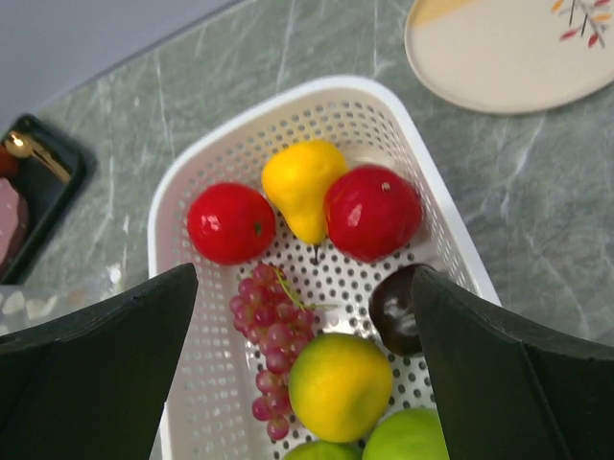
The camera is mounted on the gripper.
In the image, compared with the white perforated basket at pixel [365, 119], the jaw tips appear lower.
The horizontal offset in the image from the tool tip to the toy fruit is 0.9 inches to the right.
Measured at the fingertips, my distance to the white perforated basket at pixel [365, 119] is 8.3 inches.
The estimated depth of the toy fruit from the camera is 9.6 inches.
